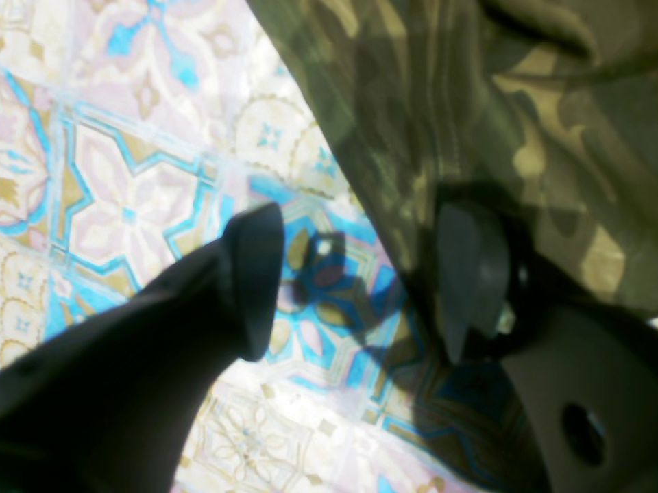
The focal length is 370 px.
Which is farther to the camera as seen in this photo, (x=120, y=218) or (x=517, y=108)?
(x=120, y=218)

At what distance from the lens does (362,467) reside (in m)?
0.175

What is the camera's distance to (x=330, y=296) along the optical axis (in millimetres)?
162

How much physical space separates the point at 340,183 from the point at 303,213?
0.069 ft

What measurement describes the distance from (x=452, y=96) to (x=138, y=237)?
0.157m

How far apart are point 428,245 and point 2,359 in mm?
270

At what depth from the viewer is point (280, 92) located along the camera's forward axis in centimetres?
15.0

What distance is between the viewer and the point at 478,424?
150 mm

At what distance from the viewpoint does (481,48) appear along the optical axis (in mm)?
117

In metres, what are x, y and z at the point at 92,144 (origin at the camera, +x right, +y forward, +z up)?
(-0.110, 0.189, 0.048)

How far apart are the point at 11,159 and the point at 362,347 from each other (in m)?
0.203

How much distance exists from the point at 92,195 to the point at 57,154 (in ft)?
0.086

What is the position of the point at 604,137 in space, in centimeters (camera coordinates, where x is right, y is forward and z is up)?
(9.1, 11.4, 3.7)

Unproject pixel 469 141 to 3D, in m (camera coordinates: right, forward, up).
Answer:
(0.050, 0.127, 0.037)

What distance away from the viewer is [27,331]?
236 mm

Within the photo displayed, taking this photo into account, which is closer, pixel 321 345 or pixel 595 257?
pixel 595 257

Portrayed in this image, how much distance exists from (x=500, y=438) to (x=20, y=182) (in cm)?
26.4

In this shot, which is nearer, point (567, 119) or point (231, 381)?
point (567, 119)

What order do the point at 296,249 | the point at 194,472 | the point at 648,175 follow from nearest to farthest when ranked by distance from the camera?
the point at 648,175, the point at 296,249, the point at 194,472

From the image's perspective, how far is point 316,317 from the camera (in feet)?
0.546

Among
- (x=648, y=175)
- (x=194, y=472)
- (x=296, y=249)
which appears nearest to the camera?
(x=648, y=175)

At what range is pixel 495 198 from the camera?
12.4 cm

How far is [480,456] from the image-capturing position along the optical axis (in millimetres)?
152
